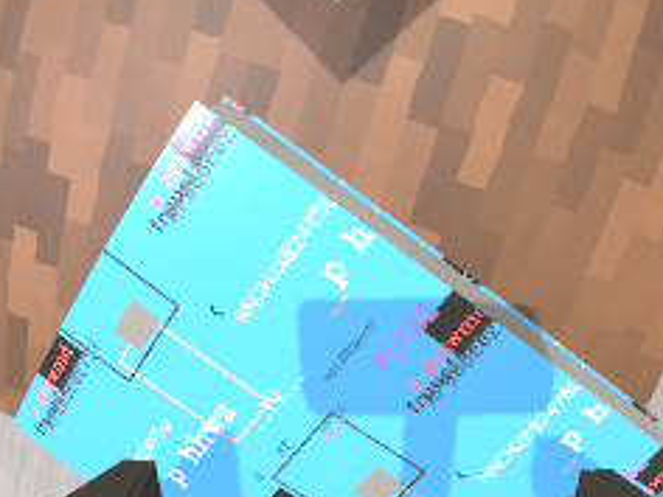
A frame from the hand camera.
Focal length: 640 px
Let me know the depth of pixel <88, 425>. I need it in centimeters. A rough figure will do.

It's about 21 centimeters away.

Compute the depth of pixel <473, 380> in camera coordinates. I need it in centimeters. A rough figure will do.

I'd estimate 19 centimeters.

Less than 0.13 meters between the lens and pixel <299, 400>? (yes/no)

no

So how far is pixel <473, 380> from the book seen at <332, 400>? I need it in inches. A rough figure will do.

About 2 inches.

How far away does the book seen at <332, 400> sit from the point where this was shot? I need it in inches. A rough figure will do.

It's roughly 8 inches from the lens.

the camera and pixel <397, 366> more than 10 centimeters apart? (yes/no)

yes

